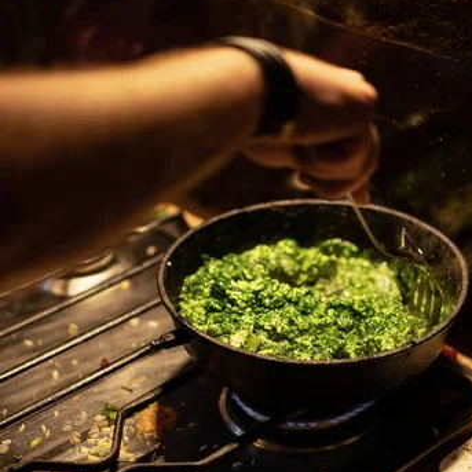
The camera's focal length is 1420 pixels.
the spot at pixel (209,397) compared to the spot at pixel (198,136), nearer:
spot at pixel (198,136)
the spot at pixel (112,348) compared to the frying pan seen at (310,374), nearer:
frying pan seen at (310,374)
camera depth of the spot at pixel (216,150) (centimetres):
98.0
